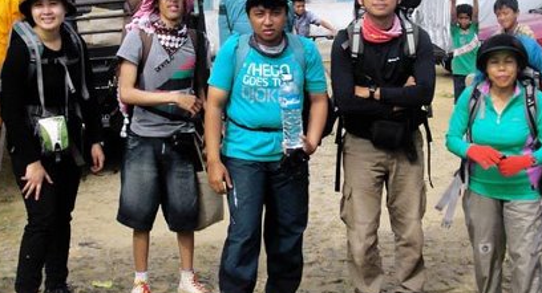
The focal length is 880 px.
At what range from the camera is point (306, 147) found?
409 centimetres

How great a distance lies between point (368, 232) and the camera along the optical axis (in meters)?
4.31

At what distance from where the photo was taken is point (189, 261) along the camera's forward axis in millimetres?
4712

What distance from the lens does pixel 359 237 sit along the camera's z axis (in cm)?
430

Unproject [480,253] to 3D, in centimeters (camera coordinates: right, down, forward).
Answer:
(101, 52, 425)

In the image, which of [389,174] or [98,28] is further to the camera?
[98,28]

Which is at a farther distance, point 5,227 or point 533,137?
point 5,227

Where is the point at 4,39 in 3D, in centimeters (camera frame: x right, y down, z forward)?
(-164, -66, 538)

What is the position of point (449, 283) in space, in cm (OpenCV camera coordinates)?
(107, 82, 523)

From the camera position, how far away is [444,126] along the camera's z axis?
10177mm

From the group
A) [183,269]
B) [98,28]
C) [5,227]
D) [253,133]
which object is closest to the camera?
[253,133]

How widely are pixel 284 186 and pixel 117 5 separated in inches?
229

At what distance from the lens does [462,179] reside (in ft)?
14.1

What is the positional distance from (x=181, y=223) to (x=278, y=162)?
0.68 meters

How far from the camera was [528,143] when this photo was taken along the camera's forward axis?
4.08 metres

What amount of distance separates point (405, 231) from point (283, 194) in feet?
2.24

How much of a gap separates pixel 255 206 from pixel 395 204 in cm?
76

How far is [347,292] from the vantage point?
506cm

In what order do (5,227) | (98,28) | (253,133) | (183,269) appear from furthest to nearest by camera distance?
1. (98,28)
2. (5,227)
3. (183,269)
4. (253,133)

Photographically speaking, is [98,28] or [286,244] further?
[98,28]

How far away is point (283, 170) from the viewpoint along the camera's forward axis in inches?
161

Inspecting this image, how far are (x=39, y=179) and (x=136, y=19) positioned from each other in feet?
3.03

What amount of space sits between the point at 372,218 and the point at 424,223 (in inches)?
94.9
